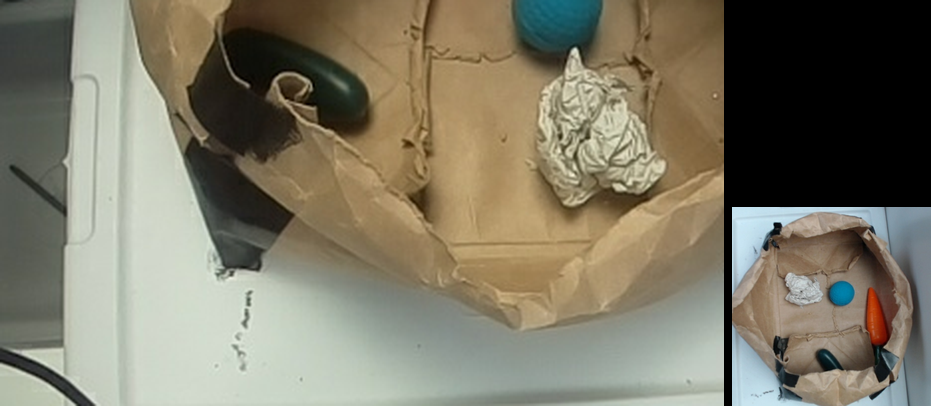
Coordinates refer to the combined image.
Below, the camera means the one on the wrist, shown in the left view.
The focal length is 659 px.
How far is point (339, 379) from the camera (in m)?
0.29
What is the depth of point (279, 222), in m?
0.24
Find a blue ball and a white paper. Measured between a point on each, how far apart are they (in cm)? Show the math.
Blue ball: at (559, 0), depth ≈ 27.5 cm
White paper: at (596, 136), depth ≈ 26.7 cm
Difference across the image ≈ 6.1 cm
Depth difference = 27.5 − 26.7 = 0.8 cm
Total distance = √(difference across the image² + depth difference²) = √(6.1² + 0.8²) = 6.2 cm
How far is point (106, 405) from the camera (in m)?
0.29
